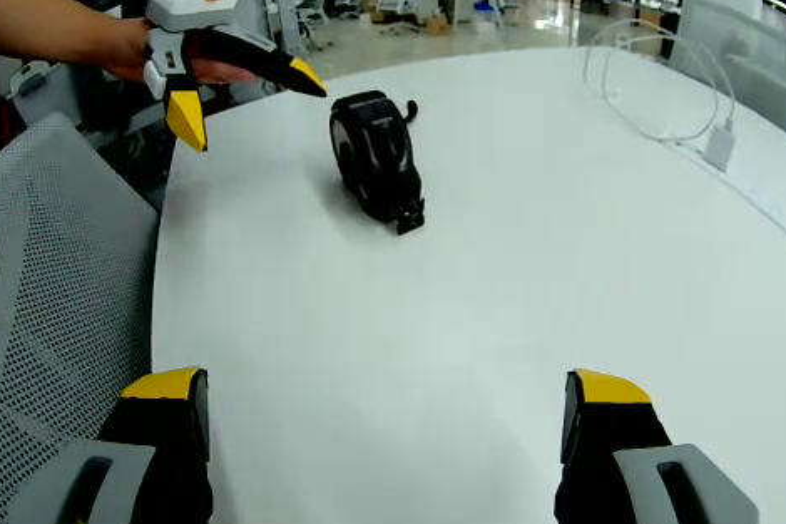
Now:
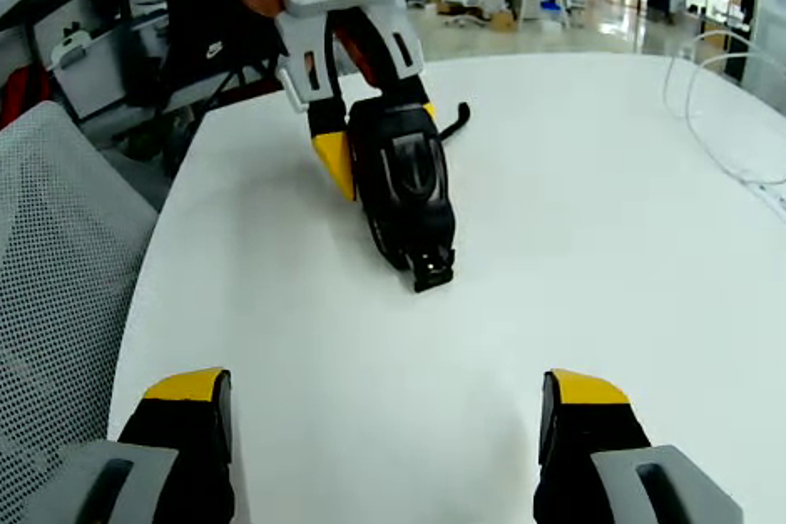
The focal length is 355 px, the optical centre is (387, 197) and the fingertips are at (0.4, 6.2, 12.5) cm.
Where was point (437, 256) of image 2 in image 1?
[410, 206]
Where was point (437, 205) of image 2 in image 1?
[406, 168]
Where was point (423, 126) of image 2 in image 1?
[392, 112]
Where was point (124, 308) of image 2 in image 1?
[142, 294]
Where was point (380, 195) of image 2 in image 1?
[364, 164]
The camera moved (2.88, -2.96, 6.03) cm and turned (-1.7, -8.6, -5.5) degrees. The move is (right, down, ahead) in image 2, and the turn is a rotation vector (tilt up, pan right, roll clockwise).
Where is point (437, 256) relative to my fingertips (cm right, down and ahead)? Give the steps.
Same point in image 1: (410, 206)
Lens distortion: small
With the camera's turn undone = (410, 206) rotated by (1.7, 8.6, 5.5) degrees = (464, 200)
Parallax in y = 200 - 256 = -56 px
Pixels from centre = 200 - 197 = 3 px
Depth = (focal length × move down - pixels from centre × move ahead) / parallax = (355 × (-2.96) - 3 × 6.03) / (-56) = (-1050.8 - 18.09) / (-56) = -1068.89 / (-56) = 19.1 cm
Right of the camera = (x - centre x) × depth / focal length = (437 - 387) × 19.1 / 355 = 2.7 cm
Down from the camera = (y - centre y) × depth / focal length = (256 - 197) × 19.1 / 355 = 3.2 cm
From the fingertips = (right, down, depth) - fingertips = (2.7, 3.2, 19.1) - (0.4, 6.2, 12.5) = (2.3, -3.0, 6.6) cm
Between the fingers? no
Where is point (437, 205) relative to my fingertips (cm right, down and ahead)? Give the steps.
Same point in image 1: (406, 168)
Lens distortion: small
With the camera's turn undone = (406, 168) rotated by (1.7, 8.6, 5.5) degrees = (464, 161)
Parallax in y = 161 - 205 = -44 px
Pixels from centre = 161 - 197 = -36 px
Depth = (focal length × move down - pixels from centre × move ahead) / parallax = (355 × (-2.96) - (-36) × 6.03) / (-44) = (-1050.8 - (-217.08)) / (-44) = -833.72 / (-44) = 18.9 cm
Right of the camera = (x - centre x) × depth / focal length = (437 - 387) × 18.9 / 355 = 2.7 cm
Down from the camera = (y - centre y) × depth / focal length = (205 - 197) × 18.9 / 355 = 0.4 cm
From the fingertips = (right, down, depth) - fingertips = (2.7, 0.4, 18.9) - (0.4, 6.2, 12.5) = (2.3, -5.8, 6.4) cm
Between the fingers? no
